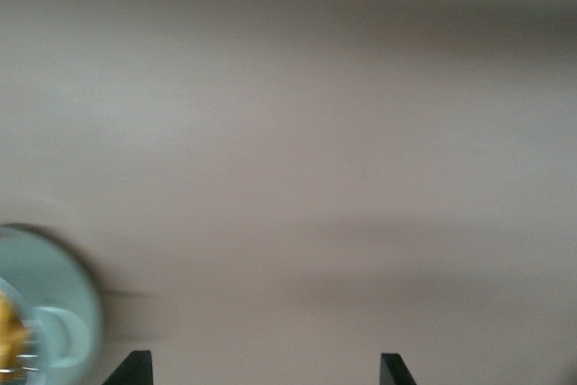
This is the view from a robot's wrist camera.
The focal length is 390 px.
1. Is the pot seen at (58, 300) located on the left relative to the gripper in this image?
Yep
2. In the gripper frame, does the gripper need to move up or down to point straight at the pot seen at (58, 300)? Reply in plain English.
Go down.
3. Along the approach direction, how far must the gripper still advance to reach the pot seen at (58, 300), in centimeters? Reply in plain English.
Around 28.7 cm forward.
